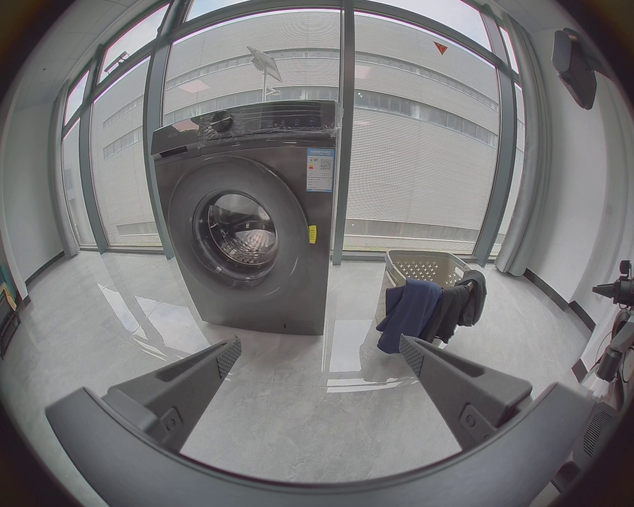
**Need the camera-distance difference: pixel (431, 226) minus pixel (203, 123).
A: 4.3 in
B: 18.2 in
C: 37.3 in
D: 8.8 in**
C

**Could you check which is nearer to the camera, pixel (380, 366) or pixel (190, 207)?
A: pixel (190, 207)
B: pixel (380, 366)**
A

**Pixel (330, 179) is how far from the camera?
A: 23.2 in
B: 16.4 in
C: 11.5 in
D: 32.9 in**
B

**Report the depth value at pixel (229, 254).
A: 21.9 in
B: 36.4 in**
A

**Compute the depth of pixel (438, 226) in camera coordinates.
A: 50.7 in
B: 34.5 in**
A

**what's the real distance pixel (190, 207) to pixel (203, 123)
A: 5.1 in
B: 20.2 in
C: 2.6 in
D: 10.2 in**
D

